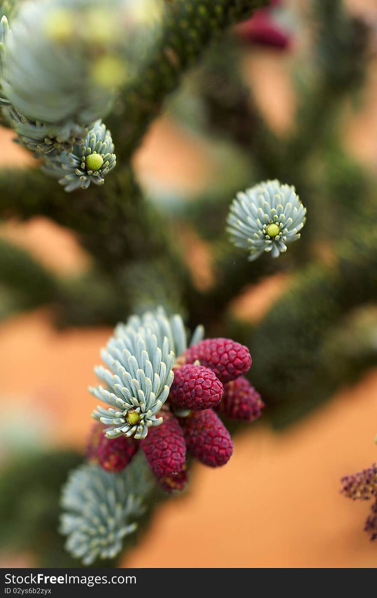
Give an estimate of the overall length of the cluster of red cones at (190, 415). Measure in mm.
close to 42 millimeters

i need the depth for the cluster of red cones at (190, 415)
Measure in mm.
Roughly 200 millimeters from the viewpoint.

